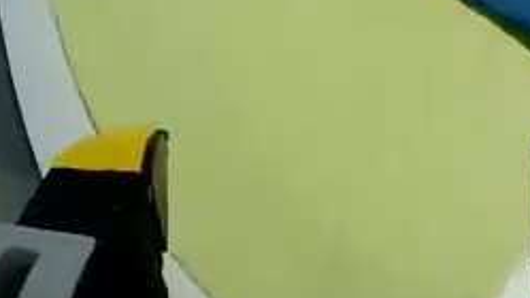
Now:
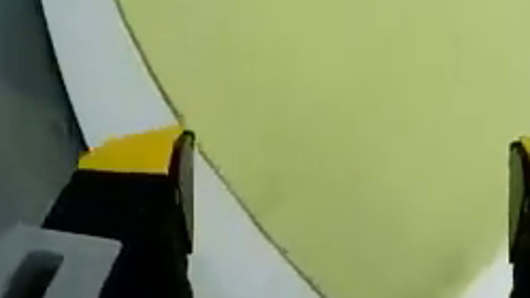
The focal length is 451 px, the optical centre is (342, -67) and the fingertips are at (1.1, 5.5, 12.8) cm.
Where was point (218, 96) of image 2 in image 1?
[186, 197]
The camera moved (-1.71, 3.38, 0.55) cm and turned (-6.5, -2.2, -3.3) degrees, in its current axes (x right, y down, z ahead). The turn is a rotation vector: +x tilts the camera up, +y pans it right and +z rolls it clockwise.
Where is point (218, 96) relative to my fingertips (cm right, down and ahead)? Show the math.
Same point in image 1: (186, 197)
Lens distortion: too large to triangulate
Depth by eye ≈ 18.2 cm
Right of the camera ≈ -5.4 cm
Down from the camera ≈ 7.1 cm
From the fingertips = (right, down, depth) - fingertips = (-5.4, 7.1, 18.2) - (1.1, 5.5, 12.8) = (-6.5, 1.6, 5.4) cm
Between the fingers? no
